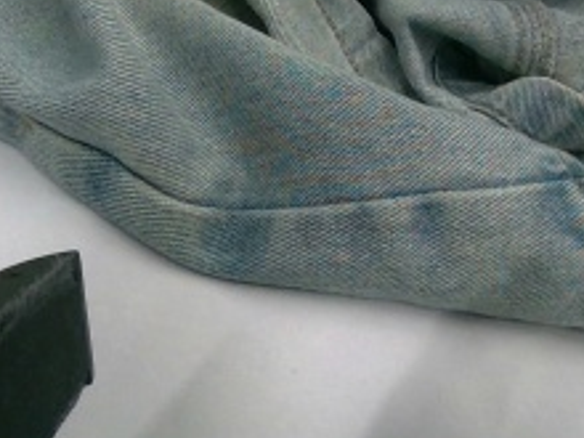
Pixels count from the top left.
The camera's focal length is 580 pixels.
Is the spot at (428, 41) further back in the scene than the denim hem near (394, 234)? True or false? True.
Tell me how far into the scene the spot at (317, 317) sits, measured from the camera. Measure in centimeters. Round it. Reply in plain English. The spot at (317, 317) lies at roughly 14 centimeters from the camera.
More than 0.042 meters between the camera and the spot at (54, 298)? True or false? True.
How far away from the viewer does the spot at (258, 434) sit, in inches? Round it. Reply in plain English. The estimated depth of the spot at (258, 434) from the camera is 5 inches.
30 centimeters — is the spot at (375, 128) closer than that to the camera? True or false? True.
